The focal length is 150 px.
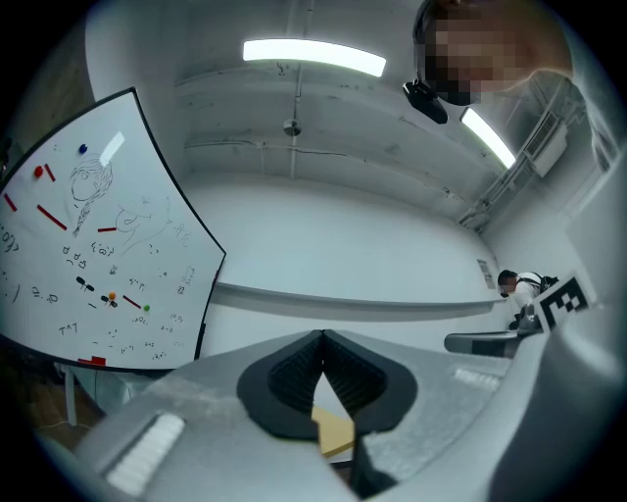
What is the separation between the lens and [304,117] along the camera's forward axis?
1411mm

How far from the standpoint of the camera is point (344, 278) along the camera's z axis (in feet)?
3.95

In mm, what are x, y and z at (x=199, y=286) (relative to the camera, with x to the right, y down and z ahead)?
(-756, 214, 789)

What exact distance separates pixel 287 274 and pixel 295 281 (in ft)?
0.30

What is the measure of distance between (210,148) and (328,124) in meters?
1.65

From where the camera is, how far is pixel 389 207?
74.71 inches

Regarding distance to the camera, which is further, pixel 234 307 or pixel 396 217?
pixel 396 217

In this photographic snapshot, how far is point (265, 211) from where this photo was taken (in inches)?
58.92

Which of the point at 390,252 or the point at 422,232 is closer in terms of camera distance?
the point at 390,252

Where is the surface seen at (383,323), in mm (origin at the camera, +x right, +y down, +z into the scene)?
(601, 629, 1195)

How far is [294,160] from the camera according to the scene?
1.64 meters

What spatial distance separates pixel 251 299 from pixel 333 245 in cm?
87.5

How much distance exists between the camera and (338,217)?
160.5 centimetres

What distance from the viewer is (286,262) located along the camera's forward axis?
120.7cm

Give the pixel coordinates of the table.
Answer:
(335, 431)

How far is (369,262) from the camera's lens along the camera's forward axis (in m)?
1.34

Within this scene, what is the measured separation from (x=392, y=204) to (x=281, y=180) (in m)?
1.60

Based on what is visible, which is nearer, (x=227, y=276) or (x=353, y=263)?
(x=227, y=276)
